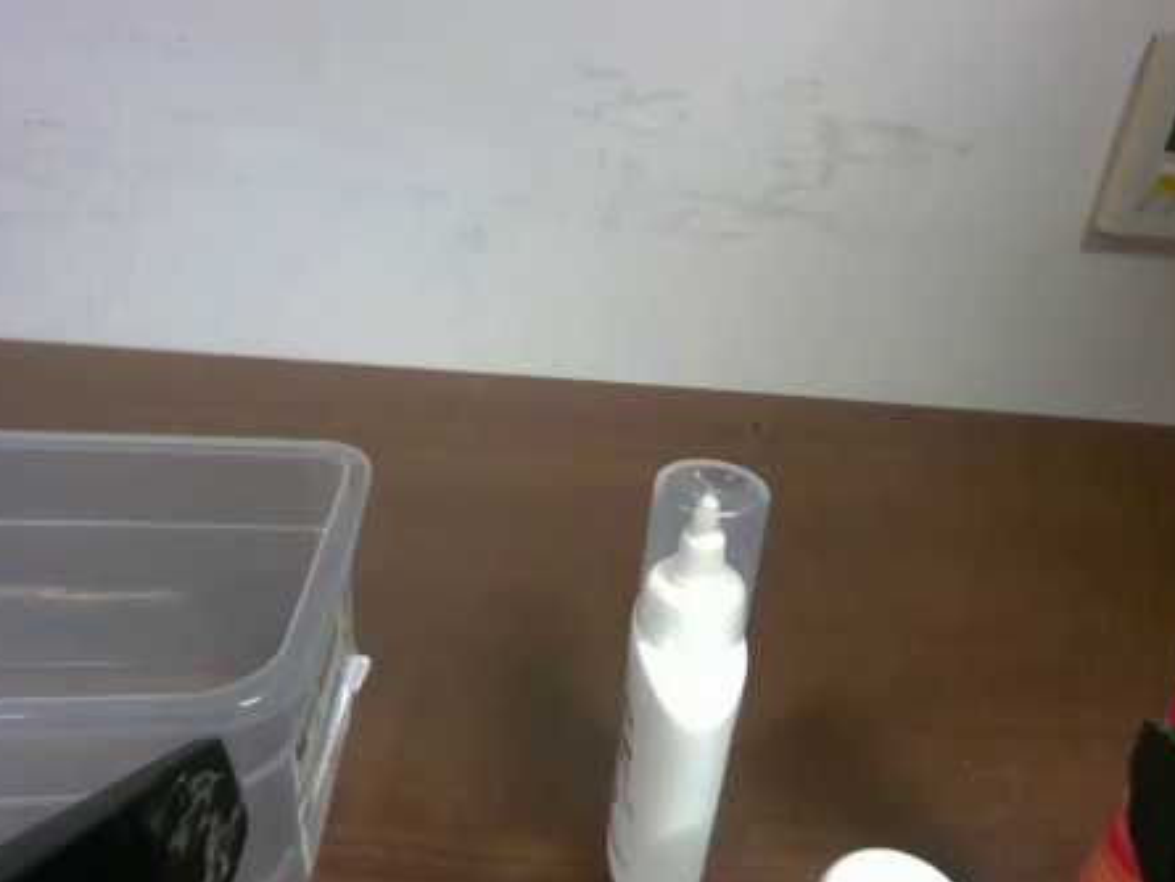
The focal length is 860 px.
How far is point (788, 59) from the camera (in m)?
0.52
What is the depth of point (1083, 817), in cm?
31.5
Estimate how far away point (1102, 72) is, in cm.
51.7
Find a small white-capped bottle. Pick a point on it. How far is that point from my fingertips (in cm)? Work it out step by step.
Where the fingertips would meet: at (648, 787), depth ≈ 9.5 cm
Small white-capped bottle: at (706, 497), depth ≈ 21.3 cm
Ahead = object depth - fingertip depth = 21.3 - 9.5 = 11.8 cm
Right of the fingertips ≈ 1.4 cm
Down from the fingertips ≈ -2.9 cm
Straight-line distance = √(ahead² + right² + down²) = √(11.8² + 1.4² + (-2.9)²) = 12.2 cm
